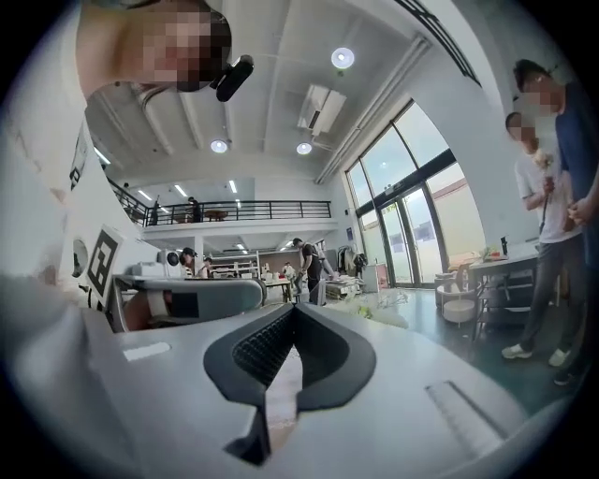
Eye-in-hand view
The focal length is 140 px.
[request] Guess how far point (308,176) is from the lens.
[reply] 592 centimetres
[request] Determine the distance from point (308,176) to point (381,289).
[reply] 514 centimetres
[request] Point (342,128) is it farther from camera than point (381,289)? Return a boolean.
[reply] true
